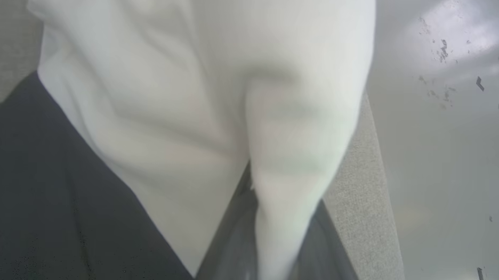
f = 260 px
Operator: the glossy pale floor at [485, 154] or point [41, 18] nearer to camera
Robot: point [41, 18]
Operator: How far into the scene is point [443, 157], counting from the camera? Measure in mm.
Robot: About 722 mm.
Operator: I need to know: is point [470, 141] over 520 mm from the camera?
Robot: Yes
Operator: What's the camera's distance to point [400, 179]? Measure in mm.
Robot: 659 mm or so.
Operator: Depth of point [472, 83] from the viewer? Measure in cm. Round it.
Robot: 84 cm.
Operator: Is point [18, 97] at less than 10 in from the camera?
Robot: Yes
